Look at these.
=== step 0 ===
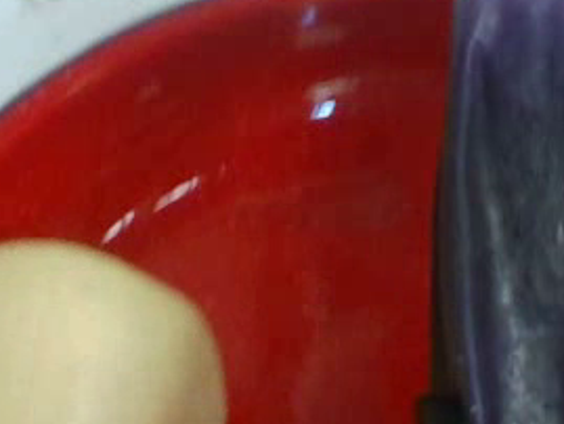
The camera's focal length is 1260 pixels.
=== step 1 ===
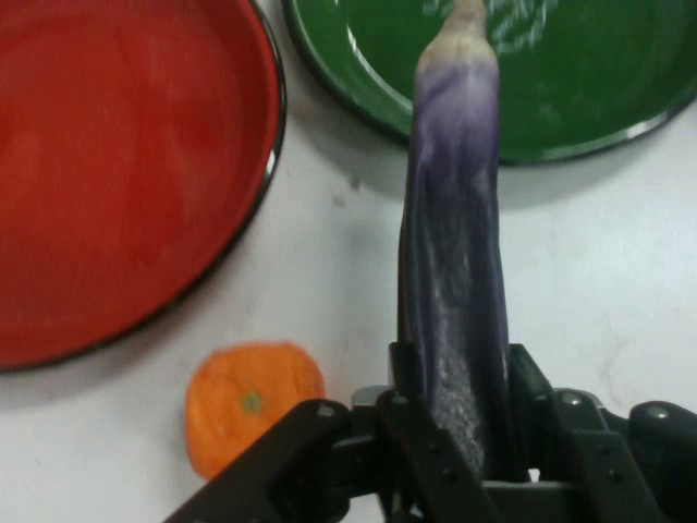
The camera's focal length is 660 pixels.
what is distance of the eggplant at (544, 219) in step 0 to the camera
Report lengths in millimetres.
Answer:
Around 175 mm.
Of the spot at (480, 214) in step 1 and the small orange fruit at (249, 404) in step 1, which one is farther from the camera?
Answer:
The small orange fruit at (249, 404) in step 1, by depth.
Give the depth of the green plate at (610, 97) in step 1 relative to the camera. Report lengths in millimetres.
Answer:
Approximately 326 mm.
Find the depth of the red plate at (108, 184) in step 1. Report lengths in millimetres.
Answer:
Depth: 328 mm.
